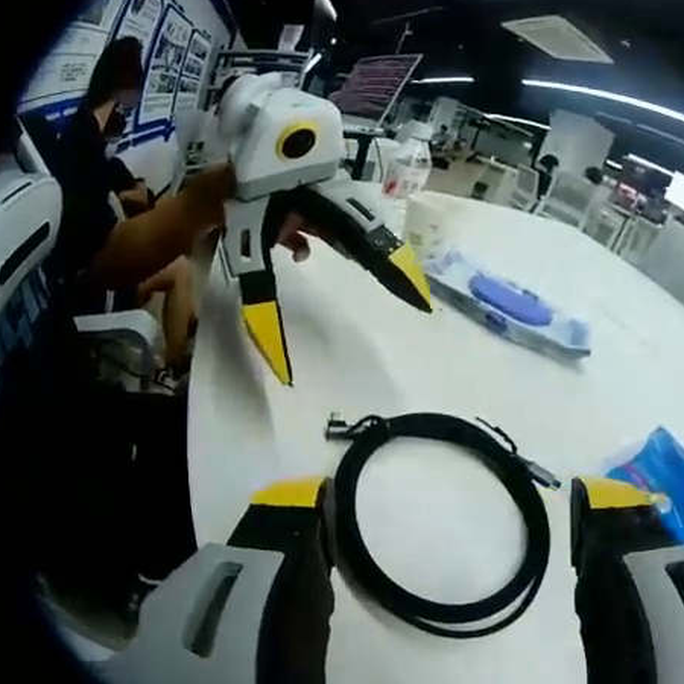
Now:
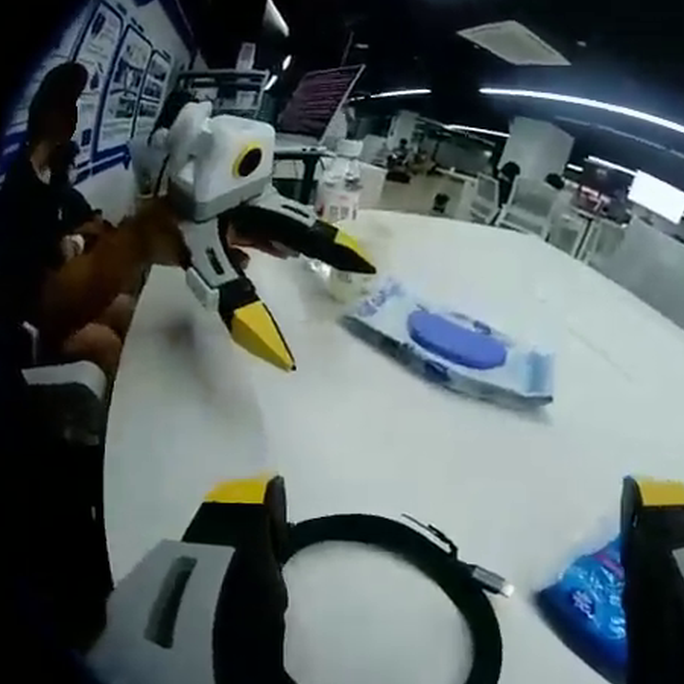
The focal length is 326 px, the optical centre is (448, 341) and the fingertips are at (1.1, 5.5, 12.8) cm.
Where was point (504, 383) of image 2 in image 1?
[551, 336]
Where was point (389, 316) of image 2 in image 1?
[454, 277]
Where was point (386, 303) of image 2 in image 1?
[451, 266]
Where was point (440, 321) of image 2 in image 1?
[496, 286]
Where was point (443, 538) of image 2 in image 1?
[505, 438]
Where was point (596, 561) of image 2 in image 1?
[626, 469]
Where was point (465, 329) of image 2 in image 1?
[517, 294]
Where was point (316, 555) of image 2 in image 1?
[387, 451]
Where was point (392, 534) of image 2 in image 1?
[460, 429]
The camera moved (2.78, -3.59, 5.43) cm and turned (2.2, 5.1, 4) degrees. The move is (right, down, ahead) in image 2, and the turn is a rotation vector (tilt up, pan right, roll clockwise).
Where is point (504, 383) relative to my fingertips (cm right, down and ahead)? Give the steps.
In image 1: (551, 336)
Lens distortion: small
Corrected for the turn = (551, 336) rotated by (-2.2, -5.1, -4) degrees = (520, 342)
Shift in y = 342 - 383 = -41 px
Pixels from centre = 342 - 341 = 1 px
Depth = (focal length × move down - pixels from centre × move ahead) / shift = (326 × (-3.59) - 1 × 5.43) / (-41) = (-1170.34 - 5.43) / (-41) = -1175.77 / (-41) = 28.7 cm
Right of the camera = (x - centre x) × depth / focal length = (504 - 448) × 28.7 / 326 = 4.9 cm
Down from the camera = (y - centre y) × depth / focal length = (383 - 341) × 28.7 / 326 = 3.7 cm
Offset = (right, down, depth) - fingertips = (4.9, 3.7, 28.7) - (1.1, 5.5, 12.8) = (3.8, -1.8, 15.9) cm
Is that point where the fingertips would close? no
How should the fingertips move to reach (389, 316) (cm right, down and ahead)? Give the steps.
In image 1: (454, 277)
Lens distortion: small
Corrected for the turn = (454, 277) rotated by (-2.2, -5.1, -4) degrees = (421, 290)
Shift in x = 421 - 389 = 32 px
Pixels from centre = 421 - 448 = -27 px
Depth = (focal length × move right - pixels from centre × move ahead) / shift = (326 × 2.78 - (-27) × 5.43) / 32 = (906.28 - (-146.61)) / 32 = 1052.89 / 32 = 32.9 cm
Right of the camera = (x - centre x) × depth / focal length = (389 - 448) × 32.9 / 326 = -6.0 cm
Down from the camera = (y - centre y) × depth / focal length = (316 - 341) × 32.9 / 326 = -2.5 cm
Offset = (right, down, depth) - fingertips = (-6.0, -2.5, 32.9) - (1.1, 5.5, 12.8) = (-7.1, -8.0, 20.1) cm
Is that point where the fingertips would close? no
